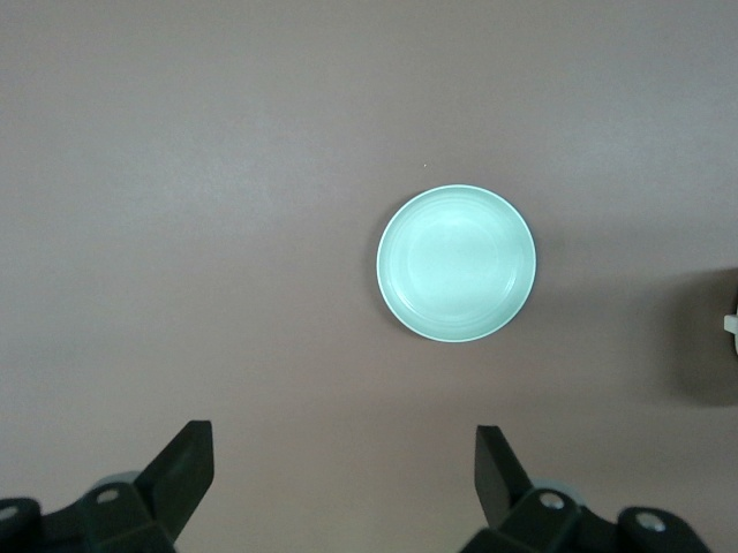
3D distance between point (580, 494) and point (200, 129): 26.9 inches
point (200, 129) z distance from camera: 20.5 inches
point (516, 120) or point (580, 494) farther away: point (580, 494)
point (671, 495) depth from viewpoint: 22.5 inches
